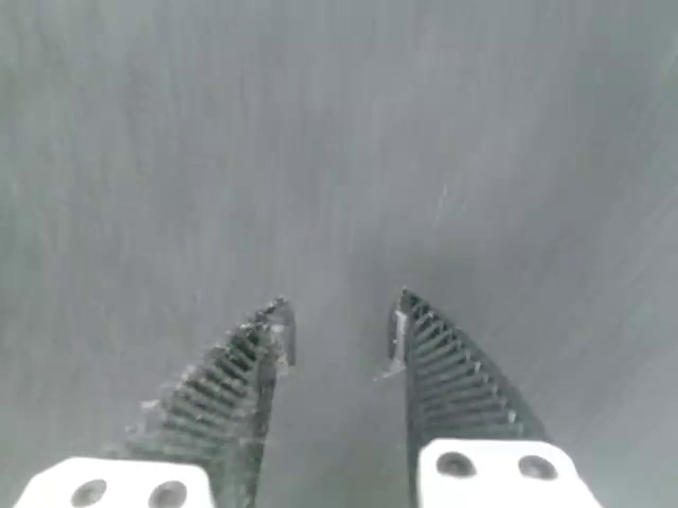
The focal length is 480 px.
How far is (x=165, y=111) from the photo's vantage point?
13.7cm

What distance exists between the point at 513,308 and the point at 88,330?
149 mm

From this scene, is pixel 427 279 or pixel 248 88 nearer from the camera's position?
pixel 248 88

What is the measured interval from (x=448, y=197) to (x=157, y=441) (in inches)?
4.53

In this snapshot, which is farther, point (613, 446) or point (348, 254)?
point (613, 446)

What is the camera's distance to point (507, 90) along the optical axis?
15.1 centimetres

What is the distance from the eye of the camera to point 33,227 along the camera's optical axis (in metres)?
0.141

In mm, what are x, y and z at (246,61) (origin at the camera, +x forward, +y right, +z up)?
(136, -29, 55)

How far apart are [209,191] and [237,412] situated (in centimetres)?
7.7

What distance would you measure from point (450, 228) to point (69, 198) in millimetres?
120

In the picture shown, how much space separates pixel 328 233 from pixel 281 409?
71 mm

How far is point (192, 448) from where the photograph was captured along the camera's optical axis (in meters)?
0.083

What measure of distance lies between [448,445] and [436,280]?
0.098 metres

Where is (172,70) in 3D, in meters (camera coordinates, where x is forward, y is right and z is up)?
(0.133, -0.049, 0.051)

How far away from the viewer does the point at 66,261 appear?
0.480ft

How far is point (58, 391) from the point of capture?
0.160 metres

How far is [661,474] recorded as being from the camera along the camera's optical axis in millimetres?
232

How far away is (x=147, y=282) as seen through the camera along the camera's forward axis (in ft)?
0.503

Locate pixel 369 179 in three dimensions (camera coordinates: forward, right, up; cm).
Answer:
(15.4, 0.6, 2.4)

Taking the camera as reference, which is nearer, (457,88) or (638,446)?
(457,88)

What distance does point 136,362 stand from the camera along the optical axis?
162mm

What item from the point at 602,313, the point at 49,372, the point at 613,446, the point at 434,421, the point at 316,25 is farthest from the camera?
the point at 613,446

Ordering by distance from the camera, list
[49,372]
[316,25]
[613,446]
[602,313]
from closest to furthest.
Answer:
[316,25]
[49,372]
[602,313]
[613,446]
